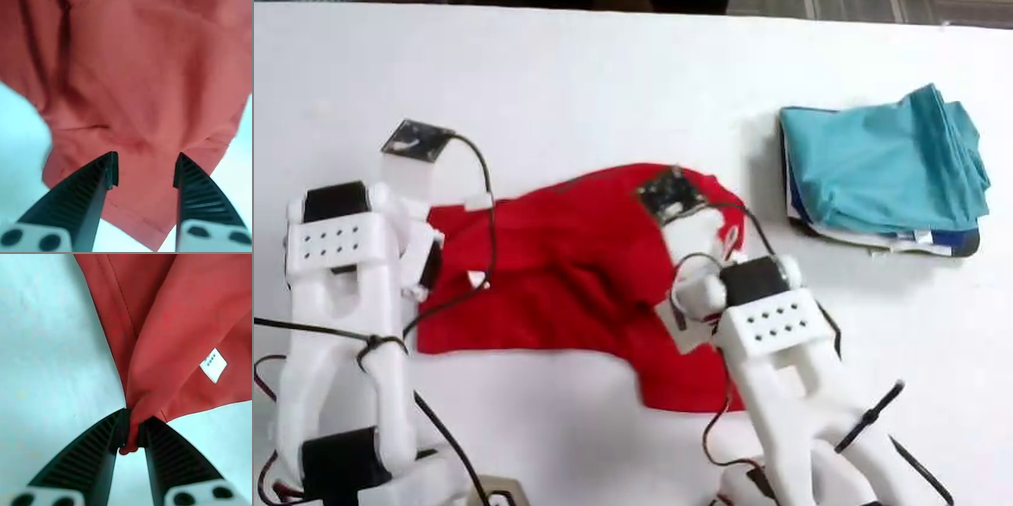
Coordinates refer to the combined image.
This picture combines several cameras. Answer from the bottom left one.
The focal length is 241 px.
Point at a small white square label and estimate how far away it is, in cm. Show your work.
Position in the image: (213, 364)
Opposite edges: (206, 375), (222, 357)
Apparent span = √((222 - 206)² + (375 - 357)²) = 24 px
Real span ≈ 1.5 cm
Distance = focal length · real span / apparent span = 241 · 1.5 / 24 = 15.1 cm
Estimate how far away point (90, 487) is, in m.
0.083
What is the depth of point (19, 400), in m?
0.189
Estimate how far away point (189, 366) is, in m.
0.146
